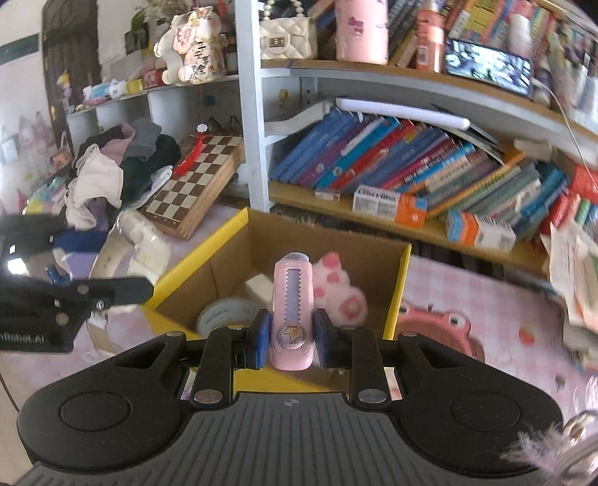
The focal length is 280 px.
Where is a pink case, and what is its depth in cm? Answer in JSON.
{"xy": [291, 331], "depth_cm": 13.6}
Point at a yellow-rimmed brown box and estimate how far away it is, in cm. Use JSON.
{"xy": [250, 243], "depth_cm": 43.4}
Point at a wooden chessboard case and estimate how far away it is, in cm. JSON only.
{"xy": [179, 206], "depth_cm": 53.5}
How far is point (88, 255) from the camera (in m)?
0.44
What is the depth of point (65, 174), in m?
0.83
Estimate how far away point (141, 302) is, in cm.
15.1
